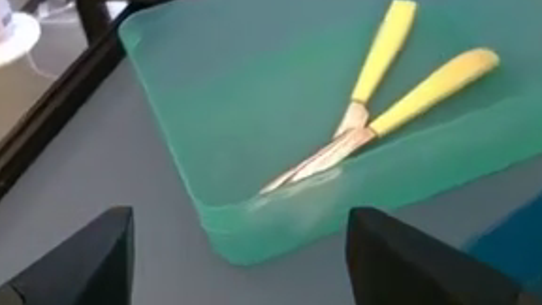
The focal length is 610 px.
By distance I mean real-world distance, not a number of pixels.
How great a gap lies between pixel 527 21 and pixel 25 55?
5.759ft

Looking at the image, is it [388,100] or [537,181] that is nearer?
[537,181]

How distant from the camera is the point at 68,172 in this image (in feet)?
1.31

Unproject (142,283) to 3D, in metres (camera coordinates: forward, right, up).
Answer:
(0.338, -0.073, -0.073)

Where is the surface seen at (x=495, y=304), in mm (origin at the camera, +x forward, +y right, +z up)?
(75, 25, -17)

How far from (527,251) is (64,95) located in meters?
0.31

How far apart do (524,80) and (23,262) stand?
13.18 inches

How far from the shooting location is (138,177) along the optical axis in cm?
39.1

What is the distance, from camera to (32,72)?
1.80 metres

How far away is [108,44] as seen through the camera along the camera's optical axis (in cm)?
47.1

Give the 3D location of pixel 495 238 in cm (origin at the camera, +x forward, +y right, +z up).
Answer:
(28.0, 9.5, -3.6)

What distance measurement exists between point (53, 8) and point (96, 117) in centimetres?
178.8

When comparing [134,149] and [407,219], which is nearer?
[407,219]

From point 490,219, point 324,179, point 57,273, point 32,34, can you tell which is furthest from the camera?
point 32,34

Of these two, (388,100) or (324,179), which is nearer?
(324,179)

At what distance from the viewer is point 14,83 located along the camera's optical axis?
1.77m

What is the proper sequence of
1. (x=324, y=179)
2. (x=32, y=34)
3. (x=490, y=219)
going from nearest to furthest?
(x=324, y=179) < (x=490, y=219) < (x=32, y=34)

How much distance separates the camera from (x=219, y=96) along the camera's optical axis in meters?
0.43

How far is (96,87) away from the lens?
17.89 inches

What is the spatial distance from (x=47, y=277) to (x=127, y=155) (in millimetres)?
341

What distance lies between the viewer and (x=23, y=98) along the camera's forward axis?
1715mm

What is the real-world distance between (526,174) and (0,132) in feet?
5.08

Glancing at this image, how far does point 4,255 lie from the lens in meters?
0.36
